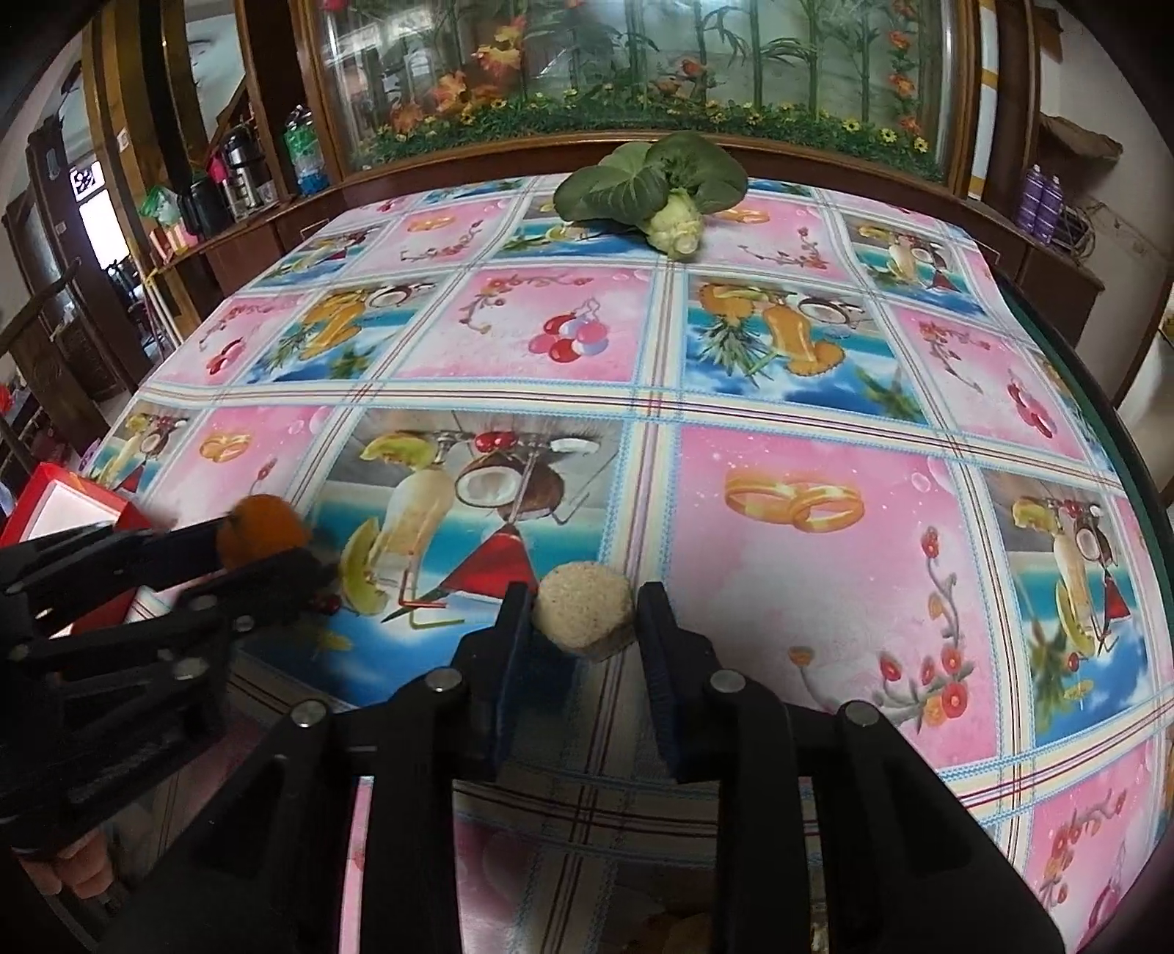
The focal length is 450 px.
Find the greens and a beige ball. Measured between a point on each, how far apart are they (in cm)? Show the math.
Greens: pixel (652, 187), depth ≈ 25.1 cm
Beige ball: pixel (582, 605), depth ≈ 11.3 cm
Offset across the image ≈ 23.3 cm
Depth offset = 25.1 − 11.3 = 13.8 cm
Straight-line distance = √(offset across the image² + depth offset²) = √(23.3² + 13.8²) = 27.1 cm
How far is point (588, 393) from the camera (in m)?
0.190
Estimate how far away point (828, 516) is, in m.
0.141
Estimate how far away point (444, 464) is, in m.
0.171
